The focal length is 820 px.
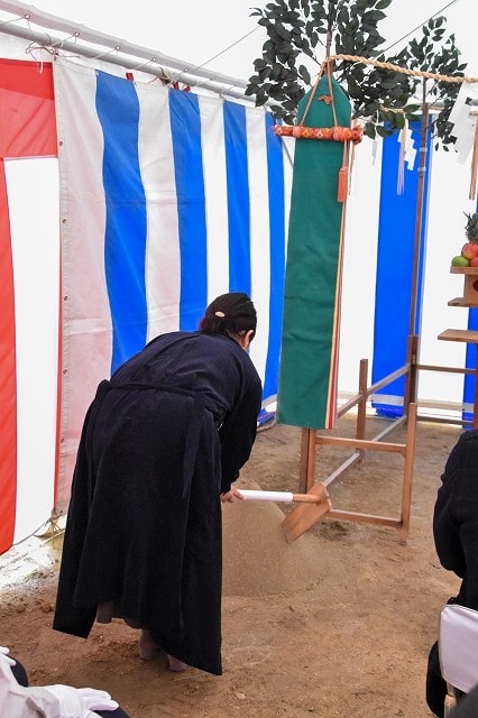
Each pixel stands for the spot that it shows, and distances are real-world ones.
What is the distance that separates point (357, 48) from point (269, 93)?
0.45 metres

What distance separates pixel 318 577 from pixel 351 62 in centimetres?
226

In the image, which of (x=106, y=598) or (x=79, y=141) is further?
(x=79, y=141)

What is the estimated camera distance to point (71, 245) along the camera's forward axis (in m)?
3.41

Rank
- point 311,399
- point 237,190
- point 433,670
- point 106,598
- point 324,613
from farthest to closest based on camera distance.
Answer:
point 237,190 > point 311,399 > point 324,613 > point 106,598 > point 433,670

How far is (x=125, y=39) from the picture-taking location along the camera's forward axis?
3717mm

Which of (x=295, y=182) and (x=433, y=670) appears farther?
(x=295, y=182)

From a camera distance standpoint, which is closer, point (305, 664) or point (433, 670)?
point (433, 670)

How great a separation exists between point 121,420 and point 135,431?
0.17 ft

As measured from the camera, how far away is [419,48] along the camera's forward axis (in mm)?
4934

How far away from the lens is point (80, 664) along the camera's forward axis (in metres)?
2.70

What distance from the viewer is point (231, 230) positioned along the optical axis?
4.95 metres

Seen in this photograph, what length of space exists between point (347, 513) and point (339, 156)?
5.20 feet

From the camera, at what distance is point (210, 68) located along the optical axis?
452 centimetres

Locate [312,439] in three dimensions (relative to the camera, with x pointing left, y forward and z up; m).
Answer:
(-0.34, 3.80, -0.37)

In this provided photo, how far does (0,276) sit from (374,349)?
3592 mm

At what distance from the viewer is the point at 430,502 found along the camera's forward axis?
4.41 m

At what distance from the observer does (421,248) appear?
577 centimetres

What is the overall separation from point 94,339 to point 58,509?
757 millimetres

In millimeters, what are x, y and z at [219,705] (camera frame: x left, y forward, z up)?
(59, 2471, -1037)

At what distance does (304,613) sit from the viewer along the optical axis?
311cm

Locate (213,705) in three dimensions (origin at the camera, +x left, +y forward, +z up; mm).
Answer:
(76, 2469, -1036)

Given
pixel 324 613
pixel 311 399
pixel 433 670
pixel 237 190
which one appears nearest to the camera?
pixel 433 670
